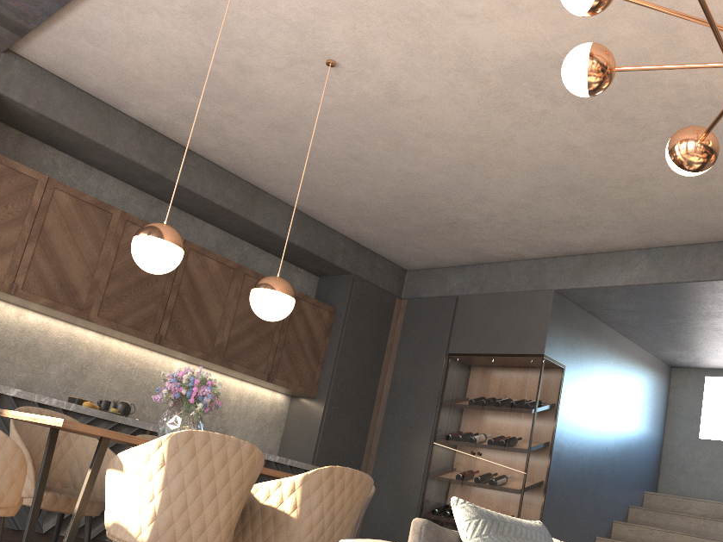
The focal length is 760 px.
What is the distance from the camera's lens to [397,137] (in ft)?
16.7

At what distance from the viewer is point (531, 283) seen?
655 cm

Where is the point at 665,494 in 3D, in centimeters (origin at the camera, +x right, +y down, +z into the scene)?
(292, 214, 718)

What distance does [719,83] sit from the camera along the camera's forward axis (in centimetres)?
385

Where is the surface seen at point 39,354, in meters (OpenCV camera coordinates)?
(-2.35, 0.61, 5.50)

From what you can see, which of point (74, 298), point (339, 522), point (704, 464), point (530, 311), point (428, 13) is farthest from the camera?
point (704, 464)

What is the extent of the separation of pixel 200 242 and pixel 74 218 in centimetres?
130

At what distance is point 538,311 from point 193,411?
3706 millimetres

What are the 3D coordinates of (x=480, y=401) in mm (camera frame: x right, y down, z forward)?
(1021, 1124, 6472)

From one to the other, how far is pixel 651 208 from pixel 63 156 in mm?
4275

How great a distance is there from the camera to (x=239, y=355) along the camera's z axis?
6325 millimetres

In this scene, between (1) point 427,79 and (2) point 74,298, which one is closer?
(1) point 427,79

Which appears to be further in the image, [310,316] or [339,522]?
[310,316]

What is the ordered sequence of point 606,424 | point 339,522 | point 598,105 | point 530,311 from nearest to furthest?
1. point 339,522
2. point 598,105
3. point 530,311
4. point 606,424

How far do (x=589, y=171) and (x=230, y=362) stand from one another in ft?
10.5

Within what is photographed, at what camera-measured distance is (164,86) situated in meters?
5.10

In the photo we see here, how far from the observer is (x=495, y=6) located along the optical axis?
3670 mm

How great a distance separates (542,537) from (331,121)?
3247 mm

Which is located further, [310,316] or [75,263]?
[310,316]

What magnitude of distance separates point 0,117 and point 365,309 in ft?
11.3

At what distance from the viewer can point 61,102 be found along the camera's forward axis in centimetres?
528

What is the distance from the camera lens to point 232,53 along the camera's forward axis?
179 inches

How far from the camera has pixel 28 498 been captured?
338cm
